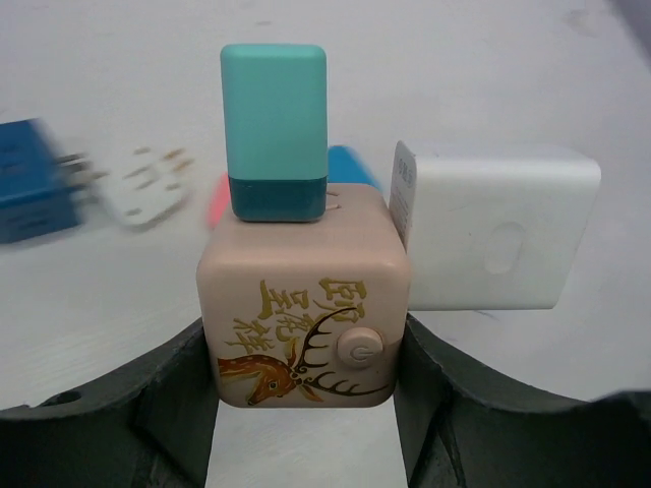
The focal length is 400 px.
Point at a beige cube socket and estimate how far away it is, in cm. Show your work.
Position in the image: (303, 300)
Edges: (199, 295), (408, 295)
Span in the image = 408 - 199 = 209 px
Physical span ≈ 5.4 cm
Distance from the camera = focal length * physical span / span in the image = 400 * 5.4 / 209 = 10.3 cm
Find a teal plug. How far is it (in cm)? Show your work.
Position in the image: (275, 88)
Edges: (273, 45), (276, 221)
Span in the image = sqrt((276 - 273)^2 + (221 - 45)^2) = 176 px
Physical span ≈ 4.4 cm
Distance from the camera = focal length * physical span / span in the image = 400 * 4.4 / 176 = 10.0 cm
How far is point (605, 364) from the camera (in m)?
0.393
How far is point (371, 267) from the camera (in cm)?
10.0
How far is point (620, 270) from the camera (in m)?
0.438
